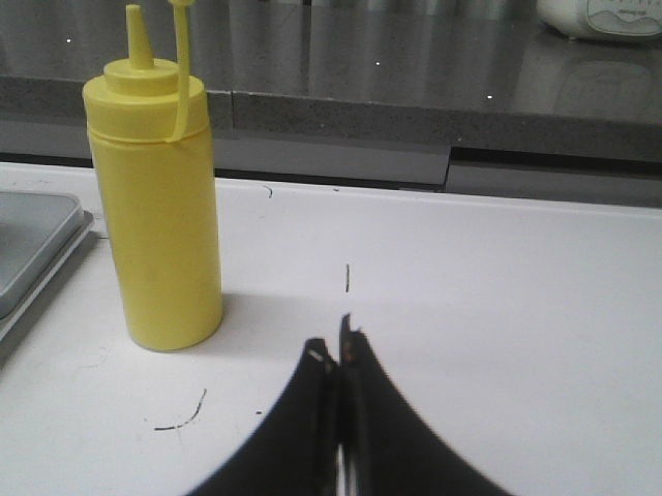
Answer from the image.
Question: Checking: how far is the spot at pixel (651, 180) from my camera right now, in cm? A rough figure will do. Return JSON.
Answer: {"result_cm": 54}

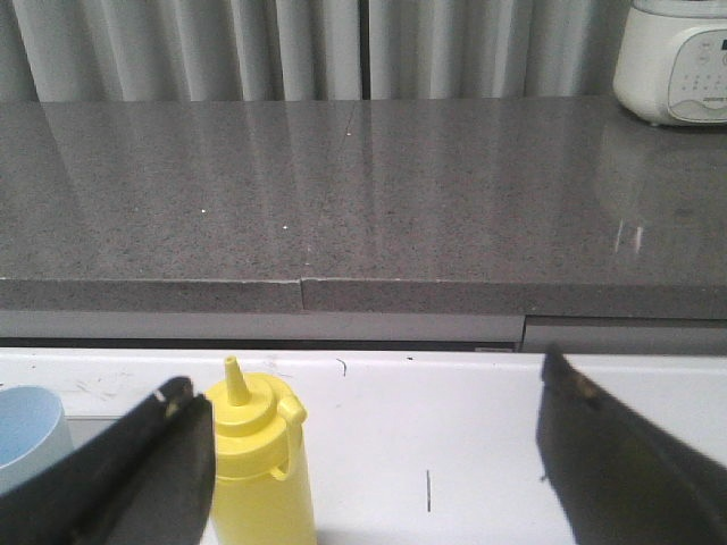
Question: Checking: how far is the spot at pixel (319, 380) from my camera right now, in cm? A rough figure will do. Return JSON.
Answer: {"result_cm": 56}

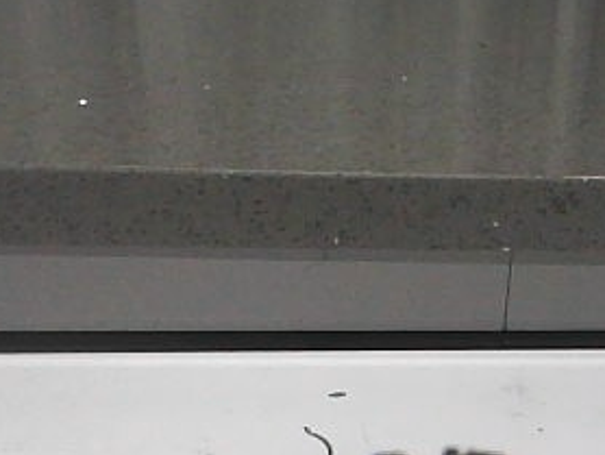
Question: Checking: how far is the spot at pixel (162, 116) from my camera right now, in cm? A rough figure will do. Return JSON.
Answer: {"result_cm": 60}

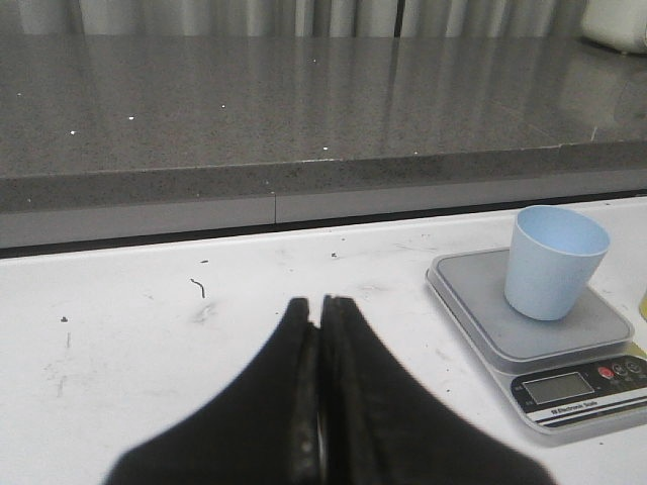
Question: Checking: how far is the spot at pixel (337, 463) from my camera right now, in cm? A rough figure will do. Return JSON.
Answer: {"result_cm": 8}

